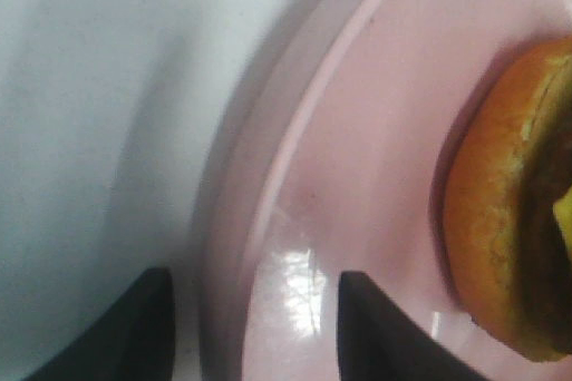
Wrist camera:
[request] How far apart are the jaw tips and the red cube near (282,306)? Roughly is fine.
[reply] can't see any red cube
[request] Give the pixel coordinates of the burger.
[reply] (522,220)
